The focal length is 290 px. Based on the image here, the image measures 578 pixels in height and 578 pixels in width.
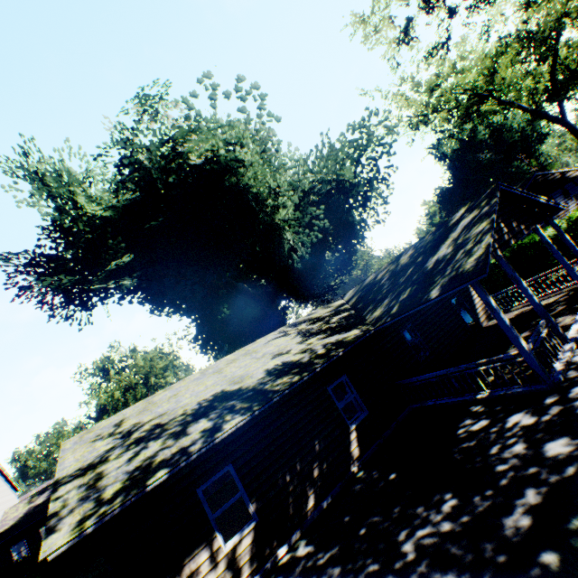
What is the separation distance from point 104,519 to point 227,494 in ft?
34.3

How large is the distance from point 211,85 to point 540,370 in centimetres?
2575

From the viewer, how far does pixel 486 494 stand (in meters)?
5.81

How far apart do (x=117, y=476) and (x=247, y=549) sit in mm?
3723

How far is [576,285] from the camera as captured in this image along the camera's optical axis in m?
13.9

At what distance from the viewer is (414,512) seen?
645 centimetres

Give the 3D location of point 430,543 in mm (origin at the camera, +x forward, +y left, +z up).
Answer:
(5492, -2686, -4831)

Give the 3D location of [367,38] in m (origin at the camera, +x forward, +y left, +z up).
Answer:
(17.77, -4.80, 15.41)

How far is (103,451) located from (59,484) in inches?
46.8

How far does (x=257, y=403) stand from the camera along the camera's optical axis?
798 cm

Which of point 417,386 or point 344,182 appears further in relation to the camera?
point 344,182

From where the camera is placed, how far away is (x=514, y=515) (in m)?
5.07

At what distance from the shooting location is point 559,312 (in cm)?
1202

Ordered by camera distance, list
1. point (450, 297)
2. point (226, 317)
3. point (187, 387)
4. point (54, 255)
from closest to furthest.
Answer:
point (187, 387), point (450, 297), point (54, 255), point (226, 317)

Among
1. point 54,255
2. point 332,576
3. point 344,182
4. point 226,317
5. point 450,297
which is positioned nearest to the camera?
point 332,576

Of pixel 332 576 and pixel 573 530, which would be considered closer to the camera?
pixel 573 530

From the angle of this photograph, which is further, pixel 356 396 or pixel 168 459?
pixel 356 396

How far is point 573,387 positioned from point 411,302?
4.44 m

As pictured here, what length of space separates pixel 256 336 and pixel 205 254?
8.09 m

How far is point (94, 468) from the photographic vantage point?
761 centimetres

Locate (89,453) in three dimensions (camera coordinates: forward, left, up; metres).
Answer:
(8.63, 5.95, -4.92)

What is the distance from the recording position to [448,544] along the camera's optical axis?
5266 mm

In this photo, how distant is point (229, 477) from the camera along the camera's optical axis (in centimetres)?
1644
